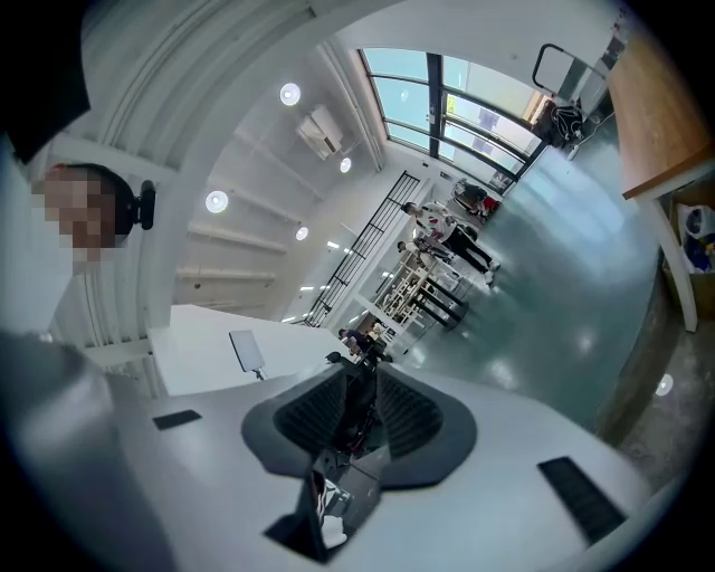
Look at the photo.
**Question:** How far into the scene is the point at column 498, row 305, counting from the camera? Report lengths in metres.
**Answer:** ~1.47 m.

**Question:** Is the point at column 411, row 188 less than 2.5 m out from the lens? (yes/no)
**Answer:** No.

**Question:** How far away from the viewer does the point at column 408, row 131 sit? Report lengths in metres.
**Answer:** ~4.12 m.

